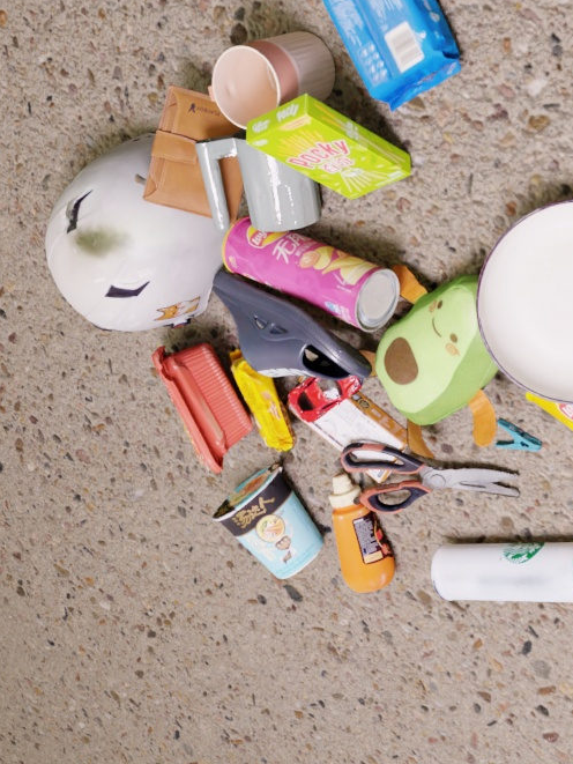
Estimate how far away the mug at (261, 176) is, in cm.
114.4
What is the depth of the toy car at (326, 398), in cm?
123.4
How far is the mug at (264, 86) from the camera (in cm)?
109.0
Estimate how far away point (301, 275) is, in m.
1.121
